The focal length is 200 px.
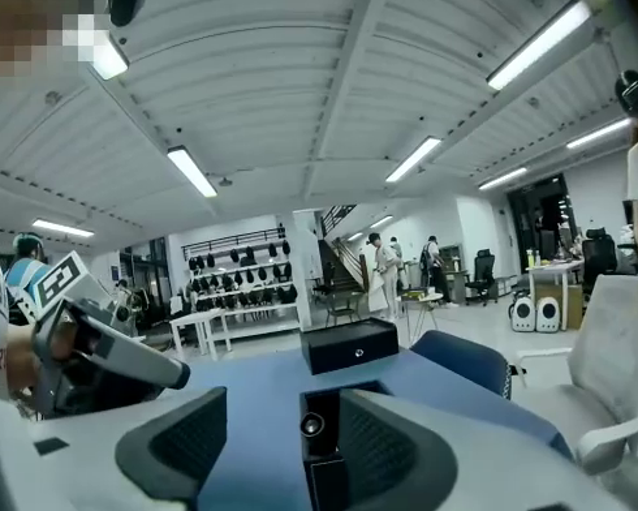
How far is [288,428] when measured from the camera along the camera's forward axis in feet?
0.77

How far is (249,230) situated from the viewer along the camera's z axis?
15.619 ft

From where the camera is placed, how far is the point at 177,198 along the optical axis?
2878 millimetres

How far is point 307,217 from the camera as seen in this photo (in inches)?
195.64

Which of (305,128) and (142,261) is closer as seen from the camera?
(305,128)

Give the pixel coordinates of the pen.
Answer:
(314,424)

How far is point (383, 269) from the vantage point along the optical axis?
11.386ft

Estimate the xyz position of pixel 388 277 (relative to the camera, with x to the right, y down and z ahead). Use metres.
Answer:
(1.244, 0.358, 3.466)

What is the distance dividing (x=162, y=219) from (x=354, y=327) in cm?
441.1

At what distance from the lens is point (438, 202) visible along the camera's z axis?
4.34 metres

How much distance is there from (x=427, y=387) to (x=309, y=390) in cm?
23.1

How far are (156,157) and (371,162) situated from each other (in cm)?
312.1

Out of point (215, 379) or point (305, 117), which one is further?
point (305, 117)

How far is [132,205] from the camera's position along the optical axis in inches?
96.26

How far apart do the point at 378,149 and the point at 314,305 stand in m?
3.44

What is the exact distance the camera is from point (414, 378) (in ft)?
1.10

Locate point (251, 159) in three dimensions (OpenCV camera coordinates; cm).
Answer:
(-91.2, -140.3, 263.9)

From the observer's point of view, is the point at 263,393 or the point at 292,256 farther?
the point at 292,256
